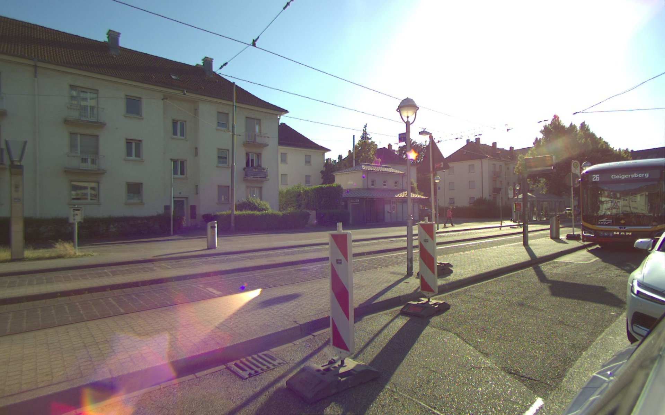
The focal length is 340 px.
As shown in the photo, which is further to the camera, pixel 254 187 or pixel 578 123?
pixel 578 123

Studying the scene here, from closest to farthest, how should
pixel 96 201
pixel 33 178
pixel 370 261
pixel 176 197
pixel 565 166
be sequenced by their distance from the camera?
pixel 370 261 → pixel 33 178 → pixel 96 201 → pixel 176 197 → pixel 565 166

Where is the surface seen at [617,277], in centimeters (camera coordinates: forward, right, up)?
(730, 614, -151)

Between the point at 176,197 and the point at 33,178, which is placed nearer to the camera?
the point at 33,178

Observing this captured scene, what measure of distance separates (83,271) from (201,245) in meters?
6.31

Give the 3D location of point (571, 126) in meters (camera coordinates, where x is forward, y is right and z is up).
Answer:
(49.50, 35.04, 10.64)

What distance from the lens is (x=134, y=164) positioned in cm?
2365

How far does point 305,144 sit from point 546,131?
36.5 meters

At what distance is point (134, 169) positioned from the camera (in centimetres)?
2363

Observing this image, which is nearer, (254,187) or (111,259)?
(111,259)

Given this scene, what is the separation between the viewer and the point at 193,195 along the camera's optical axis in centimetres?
2679

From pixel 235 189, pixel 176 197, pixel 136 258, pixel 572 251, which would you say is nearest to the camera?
pixel 136 258

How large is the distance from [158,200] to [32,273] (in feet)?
53.5

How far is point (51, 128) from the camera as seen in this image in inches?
816

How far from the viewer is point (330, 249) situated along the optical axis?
1339 centimetres

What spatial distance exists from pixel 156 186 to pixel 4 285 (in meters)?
18.0

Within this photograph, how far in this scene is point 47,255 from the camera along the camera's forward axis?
11.2 metres

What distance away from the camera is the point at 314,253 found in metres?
11.2

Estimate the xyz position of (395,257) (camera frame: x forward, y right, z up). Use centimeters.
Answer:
(1064, 208, -161)

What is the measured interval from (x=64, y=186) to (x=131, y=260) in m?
14.8

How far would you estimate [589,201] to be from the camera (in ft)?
43.0

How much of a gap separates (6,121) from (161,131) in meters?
8.19

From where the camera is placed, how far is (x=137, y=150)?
2397 centimetres
